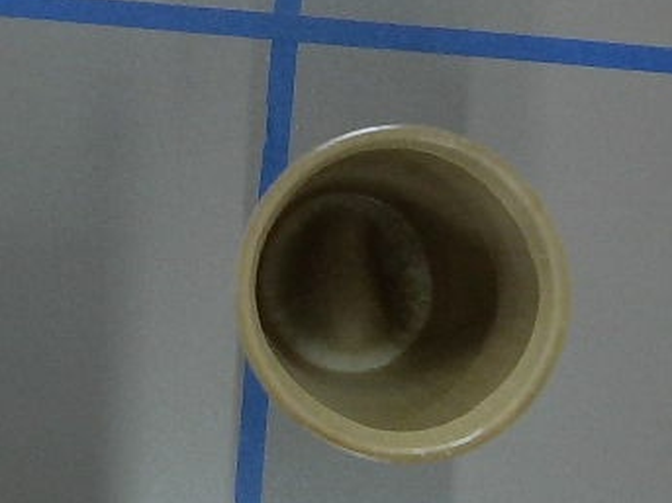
**I need the actual distance from point column 18, row 433 to point column 226, row 421, not the on-screen one.**
about 78 millimeters

**What's the distance from my viewpoint to point column 61, row 500?**
about 334 millimeters

**How far is point column 124, row 502 from me, looking through this camera?**
about 336 millimeters

**I want to know how far point column 57, row 502 is from the camera.**
about 334 millimeters

**Where along the depth axis is point column 226, row 421, counting from the camera?**
about 340 millimeters

